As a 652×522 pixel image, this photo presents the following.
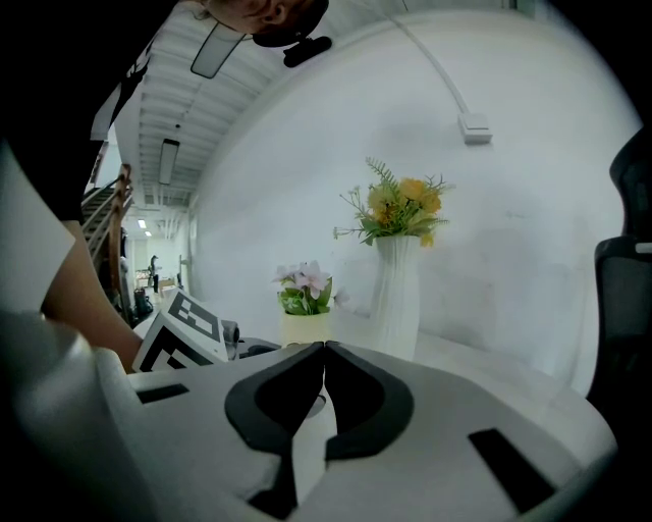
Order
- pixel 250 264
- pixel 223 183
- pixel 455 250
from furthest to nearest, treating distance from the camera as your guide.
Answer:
pixel 223 183 → pixel 250 264 → pixel 455 250

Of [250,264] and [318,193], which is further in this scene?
[250,264]

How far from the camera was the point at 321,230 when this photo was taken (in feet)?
1.97

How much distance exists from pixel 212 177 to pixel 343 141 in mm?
1823

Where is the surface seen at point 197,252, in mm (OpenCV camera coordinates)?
(-1996, -143, 1939)

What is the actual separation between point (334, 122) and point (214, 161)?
1.83 meters

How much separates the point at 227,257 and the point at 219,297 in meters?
0.56

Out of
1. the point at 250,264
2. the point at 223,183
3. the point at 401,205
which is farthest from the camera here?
the point at 223,183

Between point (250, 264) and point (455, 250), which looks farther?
point (250, 264)

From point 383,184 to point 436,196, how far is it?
0.268ft

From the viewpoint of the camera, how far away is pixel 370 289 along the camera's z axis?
20.04 inches

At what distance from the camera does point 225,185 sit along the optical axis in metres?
1.18

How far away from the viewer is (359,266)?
52.1 cm

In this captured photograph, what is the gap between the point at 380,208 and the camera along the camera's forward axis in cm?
22.2

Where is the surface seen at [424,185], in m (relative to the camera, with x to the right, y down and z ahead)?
(0.140, -0.110, 0.184)

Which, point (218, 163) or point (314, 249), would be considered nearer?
point (314, 249)

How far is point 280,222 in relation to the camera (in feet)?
2.44

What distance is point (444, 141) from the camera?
0.31 m

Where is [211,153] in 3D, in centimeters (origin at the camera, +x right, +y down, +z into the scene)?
(-161.4, -151.5, 156.8)

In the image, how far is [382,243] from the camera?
0.23 meters

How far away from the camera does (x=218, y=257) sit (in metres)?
1.32

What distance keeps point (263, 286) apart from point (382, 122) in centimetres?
98.7

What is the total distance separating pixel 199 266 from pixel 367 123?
2589mm
